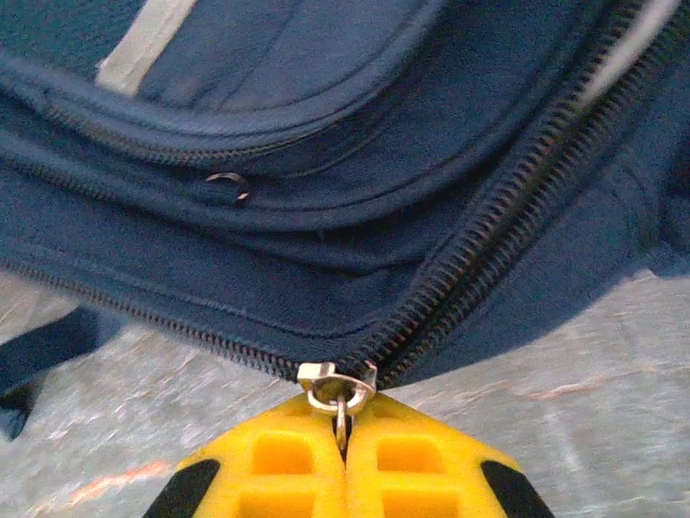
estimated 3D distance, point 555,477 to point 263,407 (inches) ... 4
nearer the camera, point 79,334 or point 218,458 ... point 218,458
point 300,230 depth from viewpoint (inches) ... 6
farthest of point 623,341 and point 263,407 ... point 263,407
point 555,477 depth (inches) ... 6
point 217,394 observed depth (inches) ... 7
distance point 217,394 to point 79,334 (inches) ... 3
